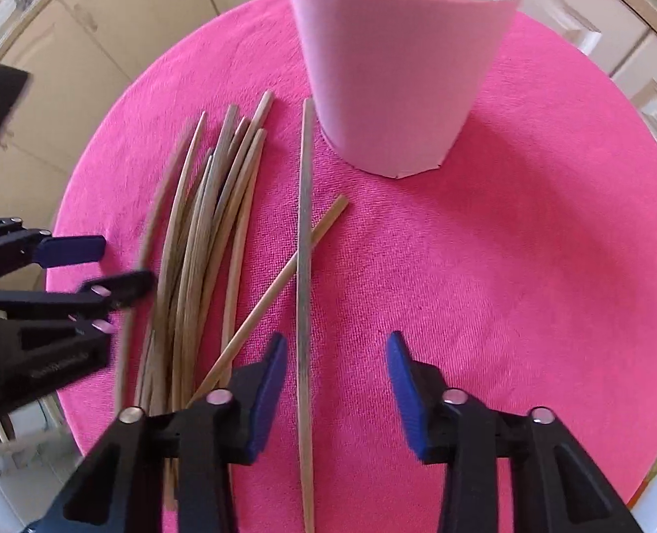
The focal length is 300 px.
closer to camera (pixel (292, 220) vs pixel (166, 427)):
pixel (166, 427)
Distance (the sticks at (207, 236), pixel (143, 106)):
13.3 cm
camera depth of pixel (143, 106):
17.0 cm
Euclidean distance pixel (292, 220) to pixel (215, 150):
5.9 cm
